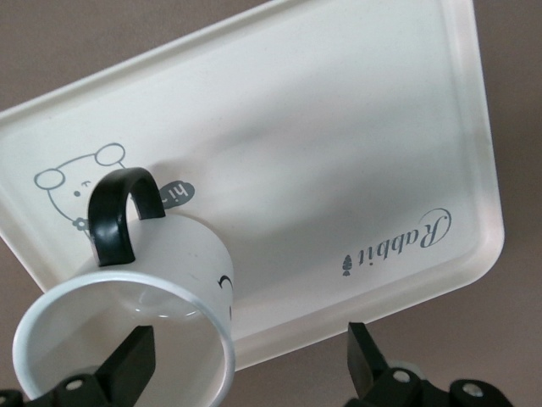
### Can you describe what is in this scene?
A white mug with a black handle is tipped so its open top faces the camera, in front of a white rectangular tray with a cartoon animal and lettering on it. They are on a plain brownish surface. Two black gripper fingers show at the bottom edge of the photo.

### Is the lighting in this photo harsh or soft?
The lighting is fairly soft and dim, with gentle shadows.

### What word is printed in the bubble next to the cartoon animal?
Hi!

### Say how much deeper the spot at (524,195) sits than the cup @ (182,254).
About 2.8 inches.

